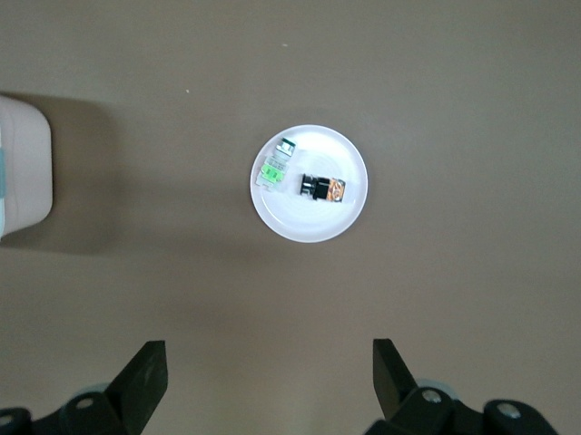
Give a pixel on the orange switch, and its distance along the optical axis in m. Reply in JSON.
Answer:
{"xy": [323, 189], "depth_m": 0.546}

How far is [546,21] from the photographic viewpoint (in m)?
0.51

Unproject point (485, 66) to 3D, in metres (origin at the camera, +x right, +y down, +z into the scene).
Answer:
(0.291, -0.231, 0.527)

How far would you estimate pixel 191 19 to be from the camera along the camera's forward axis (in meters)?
0.53

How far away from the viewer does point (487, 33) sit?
0.52m

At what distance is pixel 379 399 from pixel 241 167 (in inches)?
18.58

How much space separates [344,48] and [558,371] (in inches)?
25.67

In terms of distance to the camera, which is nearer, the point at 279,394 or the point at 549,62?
the point at 549,62

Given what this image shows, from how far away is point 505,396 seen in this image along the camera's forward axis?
615mm

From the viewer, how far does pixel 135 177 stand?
57.3 centimetres

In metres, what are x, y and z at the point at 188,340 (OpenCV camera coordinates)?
(-0.184, 0.215, 0.618)

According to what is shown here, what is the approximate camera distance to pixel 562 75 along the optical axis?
52.5cm

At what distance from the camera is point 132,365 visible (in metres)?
0.13

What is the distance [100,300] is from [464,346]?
638 mm

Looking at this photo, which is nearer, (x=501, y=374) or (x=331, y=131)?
(x=331, y=131)

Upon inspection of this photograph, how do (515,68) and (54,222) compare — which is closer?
(515,68)

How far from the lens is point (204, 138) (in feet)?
1.84

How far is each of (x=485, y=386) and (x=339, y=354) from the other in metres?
0.27
